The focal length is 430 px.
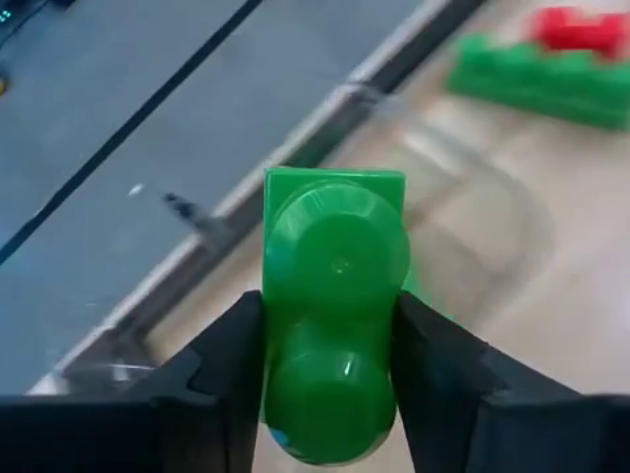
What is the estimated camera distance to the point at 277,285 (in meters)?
0.087

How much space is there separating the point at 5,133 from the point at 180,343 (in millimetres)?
2211

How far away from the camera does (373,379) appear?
8.4 cm

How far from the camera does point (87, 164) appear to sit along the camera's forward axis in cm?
169.7

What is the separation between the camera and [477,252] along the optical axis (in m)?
0.298

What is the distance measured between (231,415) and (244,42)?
5.873ft

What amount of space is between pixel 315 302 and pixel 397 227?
0.88 inches

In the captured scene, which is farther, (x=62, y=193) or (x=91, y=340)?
(x=62, y=193)

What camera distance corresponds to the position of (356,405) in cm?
8.3

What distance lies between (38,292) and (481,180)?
5.658 feet

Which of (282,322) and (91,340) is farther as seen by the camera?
(91,340)

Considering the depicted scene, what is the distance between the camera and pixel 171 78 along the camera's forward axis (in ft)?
5.583

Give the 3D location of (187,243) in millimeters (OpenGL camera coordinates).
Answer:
(-105, -6, -341)

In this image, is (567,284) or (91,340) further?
(91,340)

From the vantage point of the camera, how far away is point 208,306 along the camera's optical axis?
346mm

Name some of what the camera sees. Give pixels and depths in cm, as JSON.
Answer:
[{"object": "green block", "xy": [334, 315], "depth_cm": 8.7}]

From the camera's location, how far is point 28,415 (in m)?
0.032

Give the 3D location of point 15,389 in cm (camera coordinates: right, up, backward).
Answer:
(-107.2, -54.7, -143.3)
